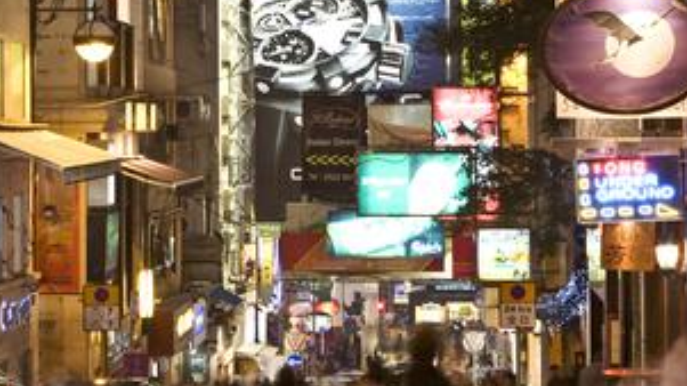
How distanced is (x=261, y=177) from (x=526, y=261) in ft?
94.2

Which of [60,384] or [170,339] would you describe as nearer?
[60,384]

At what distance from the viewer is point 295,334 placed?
70.1m

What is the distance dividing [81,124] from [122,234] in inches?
157

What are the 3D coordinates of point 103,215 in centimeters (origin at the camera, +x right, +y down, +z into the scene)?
(-469, 45, 4002)

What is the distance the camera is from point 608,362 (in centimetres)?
3478

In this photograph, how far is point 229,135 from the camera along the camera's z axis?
218 feet

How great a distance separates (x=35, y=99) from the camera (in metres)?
39.7

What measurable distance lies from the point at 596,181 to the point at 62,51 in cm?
1733

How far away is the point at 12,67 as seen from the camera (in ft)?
117

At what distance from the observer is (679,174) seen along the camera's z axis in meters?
25.1

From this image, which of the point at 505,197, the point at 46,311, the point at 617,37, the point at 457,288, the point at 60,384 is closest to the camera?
the point at 617,37

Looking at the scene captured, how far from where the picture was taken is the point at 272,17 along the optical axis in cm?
5912

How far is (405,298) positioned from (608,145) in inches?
1216

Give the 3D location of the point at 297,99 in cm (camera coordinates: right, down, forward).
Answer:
(-137, -282, 6172)

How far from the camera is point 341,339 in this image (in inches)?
2808

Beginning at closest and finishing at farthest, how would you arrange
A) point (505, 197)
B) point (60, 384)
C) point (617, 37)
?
point (617, 37) < point (60, 384) < point (505, 197)

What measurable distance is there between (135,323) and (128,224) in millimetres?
3239

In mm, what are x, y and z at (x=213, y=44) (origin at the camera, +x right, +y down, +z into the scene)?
(-4278, -4880, 67258)

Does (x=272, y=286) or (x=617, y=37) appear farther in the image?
(x=272, y=286)

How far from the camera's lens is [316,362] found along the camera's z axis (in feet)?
223

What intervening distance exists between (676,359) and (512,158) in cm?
1330

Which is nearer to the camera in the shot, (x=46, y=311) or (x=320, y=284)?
(x=46, y=311)
